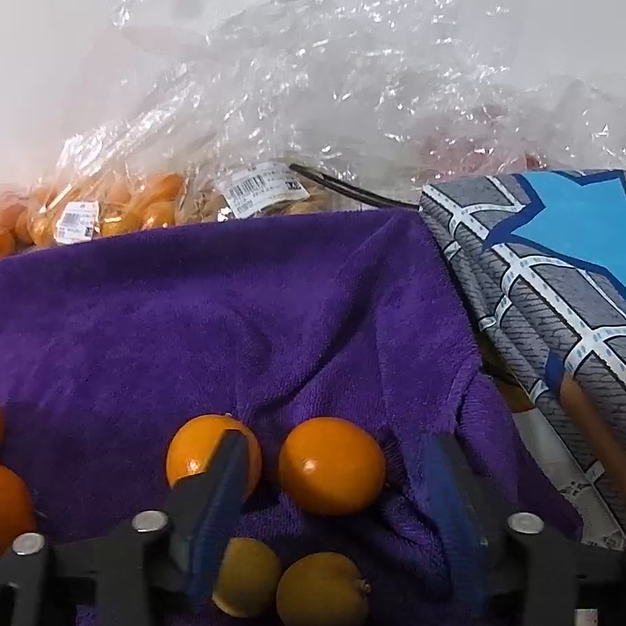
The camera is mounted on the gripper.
I'd like to know the width of the orange @ [331, 465]. Report lengths in inches.

1.3 inches

Could you tell me how far apart the purple towel @ [270, 322] and the orange @ [331, 465] really are? Report lengths in inches.

4.0 inches

Check which of the purple towel and the orange @ [331, 465] is farther from the camera.

the purple towel

